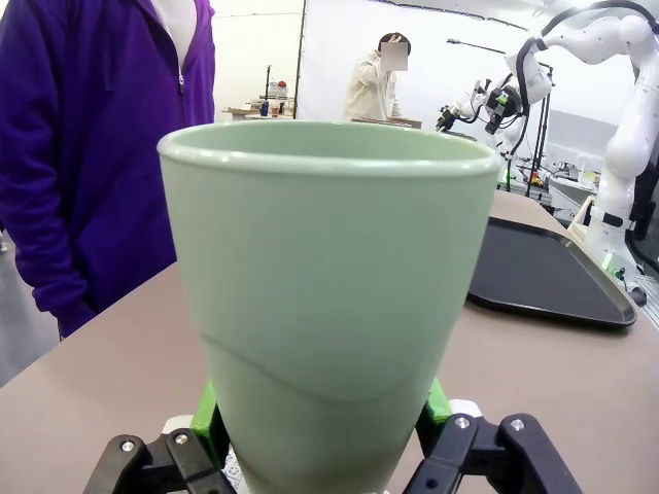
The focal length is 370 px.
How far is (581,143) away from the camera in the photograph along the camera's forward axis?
190.9 cm

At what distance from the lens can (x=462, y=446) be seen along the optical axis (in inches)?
3.27

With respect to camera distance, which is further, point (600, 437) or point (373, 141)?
point (600, 437)

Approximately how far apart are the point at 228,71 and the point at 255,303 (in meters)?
4.645

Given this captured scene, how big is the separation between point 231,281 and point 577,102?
374.1 cm

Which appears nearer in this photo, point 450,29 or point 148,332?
point 148,332

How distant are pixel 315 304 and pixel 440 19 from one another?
371.6 centimetres

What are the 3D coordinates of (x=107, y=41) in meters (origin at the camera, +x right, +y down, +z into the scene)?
(-0.310, -0.304, 0.409)

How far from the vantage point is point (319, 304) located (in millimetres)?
62

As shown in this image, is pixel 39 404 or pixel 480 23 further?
pixel 480 23

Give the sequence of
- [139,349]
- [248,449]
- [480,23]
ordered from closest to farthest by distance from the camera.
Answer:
[248,449]
[139,349]
[480,23]

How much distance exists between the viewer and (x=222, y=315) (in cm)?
7.0

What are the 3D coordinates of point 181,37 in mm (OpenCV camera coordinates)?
(-243, -368, 530)

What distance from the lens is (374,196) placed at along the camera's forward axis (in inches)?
2.09

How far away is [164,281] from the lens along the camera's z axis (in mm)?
348

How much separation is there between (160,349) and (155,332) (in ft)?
0.071

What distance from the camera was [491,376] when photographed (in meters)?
0.258

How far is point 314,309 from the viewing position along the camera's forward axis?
63 millimetres

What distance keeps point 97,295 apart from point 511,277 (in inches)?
23.08

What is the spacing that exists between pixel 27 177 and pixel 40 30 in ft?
0.680

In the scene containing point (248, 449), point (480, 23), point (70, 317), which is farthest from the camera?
point (480, 23)

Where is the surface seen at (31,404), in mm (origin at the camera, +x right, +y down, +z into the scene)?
(-189, 98, 173)

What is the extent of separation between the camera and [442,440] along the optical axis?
86 mm
